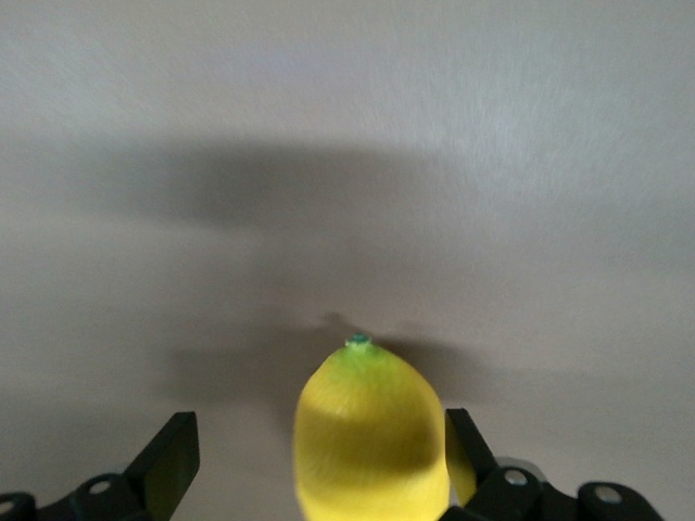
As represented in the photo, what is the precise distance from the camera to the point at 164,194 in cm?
18.0

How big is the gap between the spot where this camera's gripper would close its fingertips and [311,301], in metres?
0.05

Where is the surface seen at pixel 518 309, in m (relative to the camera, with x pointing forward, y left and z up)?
(0.178, -0.072, -0.020)

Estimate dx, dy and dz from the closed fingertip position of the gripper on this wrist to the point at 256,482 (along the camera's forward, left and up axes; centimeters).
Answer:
(4.8, 3.6, -5.2)

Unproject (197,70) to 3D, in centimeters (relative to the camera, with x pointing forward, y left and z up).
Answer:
(16.7, 6.1, 7.7)

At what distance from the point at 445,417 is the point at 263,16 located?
16.2cm

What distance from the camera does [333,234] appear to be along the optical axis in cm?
17.8

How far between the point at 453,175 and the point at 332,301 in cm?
7.3

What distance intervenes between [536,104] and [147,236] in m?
0.17

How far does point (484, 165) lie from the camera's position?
16.6 centimetres

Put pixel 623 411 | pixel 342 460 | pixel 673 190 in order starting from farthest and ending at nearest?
1. pixel 623 411
2. pixel 673 190
3. pixel 342 460

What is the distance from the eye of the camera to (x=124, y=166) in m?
0.18

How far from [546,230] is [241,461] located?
0.18 metres

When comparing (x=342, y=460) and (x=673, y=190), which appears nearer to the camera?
(x=342, y=460)

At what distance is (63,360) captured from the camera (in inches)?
8.05

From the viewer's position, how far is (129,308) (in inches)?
7.65

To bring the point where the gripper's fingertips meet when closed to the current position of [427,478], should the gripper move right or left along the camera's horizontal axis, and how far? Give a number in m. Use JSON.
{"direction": "right", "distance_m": 0.038}

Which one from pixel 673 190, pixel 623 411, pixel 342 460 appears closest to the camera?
pixel 342 460

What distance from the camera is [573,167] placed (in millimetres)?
163

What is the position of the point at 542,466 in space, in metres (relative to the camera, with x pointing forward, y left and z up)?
(0.195, -0.090, -0.096)

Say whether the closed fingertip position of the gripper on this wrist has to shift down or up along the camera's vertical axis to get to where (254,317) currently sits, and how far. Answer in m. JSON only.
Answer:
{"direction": "up", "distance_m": 0.035}

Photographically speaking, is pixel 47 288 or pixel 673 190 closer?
pixel 673 190

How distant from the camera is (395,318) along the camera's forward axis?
0.18 m

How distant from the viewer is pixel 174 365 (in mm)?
200

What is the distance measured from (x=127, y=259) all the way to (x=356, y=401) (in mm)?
122

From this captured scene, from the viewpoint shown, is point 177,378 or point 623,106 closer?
point 623,106
